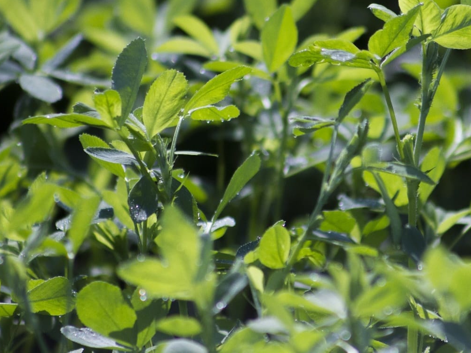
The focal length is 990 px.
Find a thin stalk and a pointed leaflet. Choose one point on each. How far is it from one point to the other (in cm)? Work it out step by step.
Thin stalk: at (389, 107), depth ≈ 28.3 cm
Pointed leaflet: at (129, 75), depth ≈ 28.1 cm
Gap across the image ≈ 7.5 cm
Depth gap = 28.3 - 28.1 = 0.2 cm
Distance = √(gap across the image² + depth gap²) = √(7.5² + 0.2²) = 7.5 cm
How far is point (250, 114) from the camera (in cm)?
36.1
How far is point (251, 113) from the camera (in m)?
0.363
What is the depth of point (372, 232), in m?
0.314
